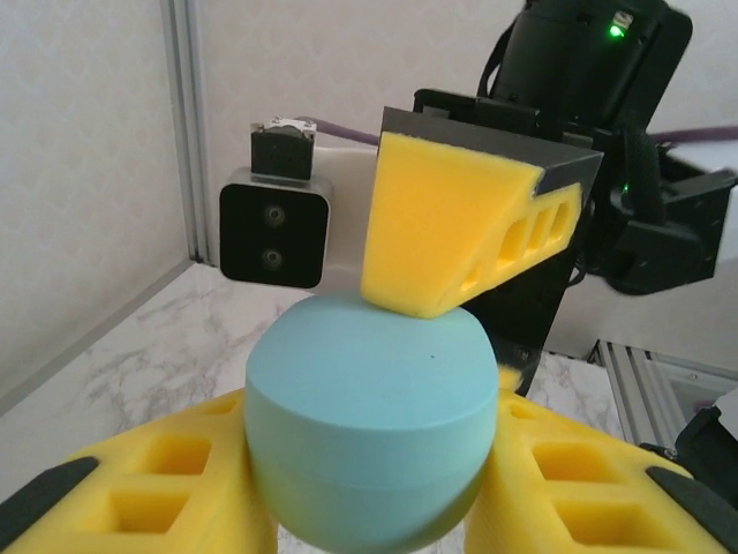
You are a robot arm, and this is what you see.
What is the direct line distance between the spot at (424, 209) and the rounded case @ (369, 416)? approximately 4.2 centimetres
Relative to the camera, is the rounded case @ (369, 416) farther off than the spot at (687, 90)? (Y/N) N
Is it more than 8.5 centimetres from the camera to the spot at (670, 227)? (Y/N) Y
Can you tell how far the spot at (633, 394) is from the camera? approximately 63.8 centimetres
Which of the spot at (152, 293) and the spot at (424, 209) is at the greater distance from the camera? the spot at (152, 293)
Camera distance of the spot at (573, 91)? approximately 18.2 centimetres
